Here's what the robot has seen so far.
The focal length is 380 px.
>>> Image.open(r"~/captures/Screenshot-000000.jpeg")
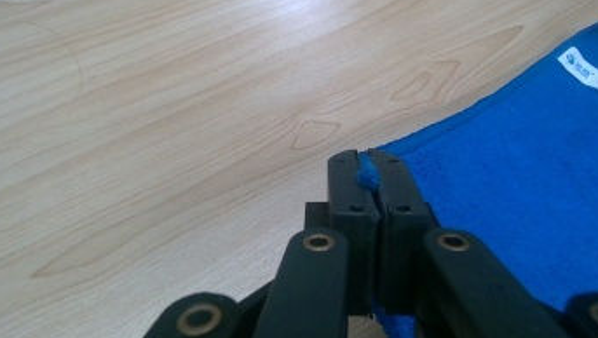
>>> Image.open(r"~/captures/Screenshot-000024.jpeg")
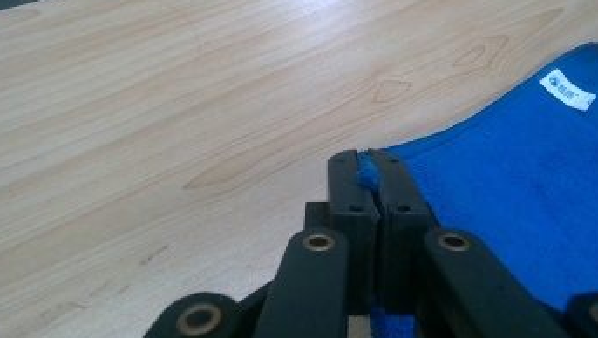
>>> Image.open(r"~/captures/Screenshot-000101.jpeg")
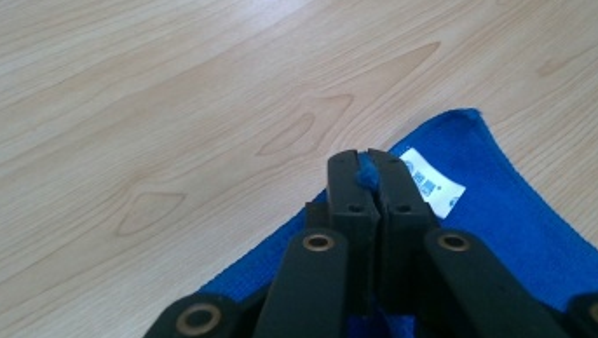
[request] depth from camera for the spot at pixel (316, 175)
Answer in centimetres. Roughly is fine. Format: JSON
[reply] {"result_cm": 18}
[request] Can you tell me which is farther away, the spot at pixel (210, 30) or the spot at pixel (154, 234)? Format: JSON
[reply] {"result": "spot at pixel (210, 30)"}
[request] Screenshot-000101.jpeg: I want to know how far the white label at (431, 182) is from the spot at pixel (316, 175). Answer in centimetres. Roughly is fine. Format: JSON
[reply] {"result_cm": 5}
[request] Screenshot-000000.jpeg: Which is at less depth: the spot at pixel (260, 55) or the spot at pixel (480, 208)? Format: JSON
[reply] {"result": "spot at pixel (480, 208)"}
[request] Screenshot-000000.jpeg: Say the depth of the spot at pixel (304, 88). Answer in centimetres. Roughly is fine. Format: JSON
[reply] {"result_cm": 22}
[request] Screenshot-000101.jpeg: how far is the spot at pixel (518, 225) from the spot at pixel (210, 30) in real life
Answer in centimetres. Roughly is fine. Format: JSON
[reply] {"result_cm": 19}
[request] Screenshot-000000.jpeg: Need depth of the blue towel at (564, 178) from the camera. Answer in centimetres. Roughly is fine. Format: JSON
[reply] {"result_cm": 20}
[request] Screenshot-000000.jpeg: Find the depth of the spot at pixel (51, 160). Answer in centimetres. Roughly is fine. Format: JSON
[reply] {"result_cm": 19}
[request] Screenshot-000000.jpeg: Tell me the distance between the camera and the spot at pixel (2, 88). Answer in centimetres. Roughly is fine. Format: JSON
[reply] {"result_cm": 21}
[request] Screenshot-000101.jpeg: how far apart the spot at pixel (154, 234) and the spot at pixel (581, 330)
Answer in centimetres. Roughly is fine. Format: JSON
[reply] {"result_cm": 15}
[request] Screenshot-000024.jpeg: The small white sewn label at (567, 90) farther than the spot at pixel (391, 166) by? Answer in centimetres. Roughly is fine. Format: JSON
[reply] {"result_cm": 14}
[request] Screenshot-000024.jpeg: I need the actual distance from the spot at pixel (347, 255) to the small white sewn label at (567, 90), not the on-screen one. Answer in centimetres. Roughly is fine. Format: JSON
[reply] {"result_cm": 26}
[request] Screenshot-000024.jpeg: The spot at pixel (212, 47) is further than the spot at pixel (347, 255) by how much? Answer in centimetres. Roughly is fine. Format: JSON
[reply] {"result_cm": 18}
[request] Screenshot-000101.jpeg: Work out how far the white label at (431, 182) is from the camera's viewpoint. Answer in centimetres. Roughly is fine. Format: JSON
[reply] {"result_cm": 18}
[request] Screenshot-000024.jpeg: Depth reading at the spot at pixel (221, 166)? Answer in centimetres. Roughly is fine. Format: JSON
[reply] {"result_cm": 21}
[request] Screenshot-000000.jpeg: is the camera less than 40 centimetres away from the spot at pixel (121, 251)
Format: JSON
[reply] {"result": true}
